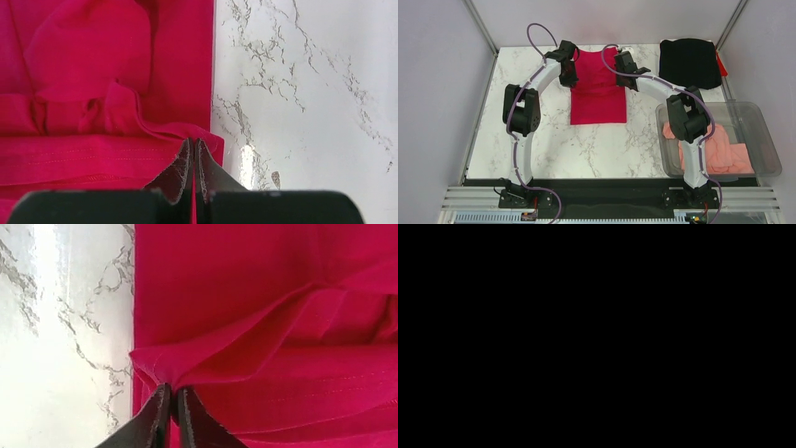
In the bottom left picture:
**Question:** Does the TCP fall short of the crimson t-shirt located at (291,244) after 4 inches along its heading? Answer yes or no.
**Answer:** no

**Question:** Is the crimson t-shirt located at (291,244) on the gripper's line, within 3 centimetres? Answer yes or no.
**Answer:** no

